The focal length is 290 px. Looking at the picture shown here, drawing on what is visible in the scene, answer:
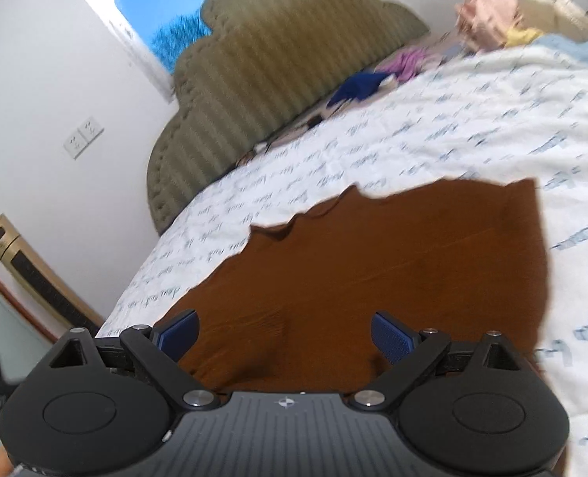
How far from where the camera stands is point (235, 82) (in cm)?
109.0

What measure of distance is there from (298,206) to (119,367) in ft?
1.20

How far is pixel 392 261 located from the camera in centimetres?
23.6

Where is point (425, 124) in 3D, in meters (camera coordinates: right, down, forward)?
(0.200, -0.174, 0.387)

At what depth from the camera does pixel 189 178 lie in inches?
43.12

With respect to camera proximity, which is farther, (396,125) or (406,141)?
(396,125)

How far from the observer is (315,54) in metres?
1.22

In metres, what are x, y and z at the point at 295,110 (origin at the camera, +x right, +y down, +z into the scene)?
(0.010, -0.583, 1.241)

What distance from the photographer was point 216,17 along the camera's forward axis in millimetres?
979

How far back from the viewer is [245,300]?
1.032 feet

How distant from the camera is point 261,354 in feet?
0.76

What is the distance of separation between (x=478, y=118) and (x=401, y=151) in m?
0.13

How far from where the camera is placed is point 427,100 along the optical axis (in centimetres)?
44.4

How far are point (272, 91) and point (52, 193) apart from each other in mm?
1042

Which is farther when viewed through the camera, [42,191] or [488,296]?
[42,191]

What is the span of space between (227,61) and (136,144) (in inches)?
20.28

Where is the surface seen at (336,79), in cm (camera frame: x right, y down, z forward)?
(21.9, -80.4, 130.3)

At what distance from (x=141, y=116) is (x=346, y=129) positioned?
915 mm

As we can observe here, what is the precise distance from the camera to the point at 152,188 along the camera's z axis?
1.04 meters

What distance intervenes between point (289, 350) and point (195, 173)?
1.02 m

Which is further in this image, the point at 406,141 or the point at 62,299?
the point at 62,299

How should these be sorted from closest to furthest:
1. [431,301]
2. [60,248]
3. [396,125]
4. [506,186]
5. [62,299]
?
[431,301] → [506,186] → [396,125] → [62,299] → [60,248]

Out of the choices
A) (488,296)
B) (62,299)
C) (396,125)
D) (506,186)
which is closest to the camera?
(488,296)
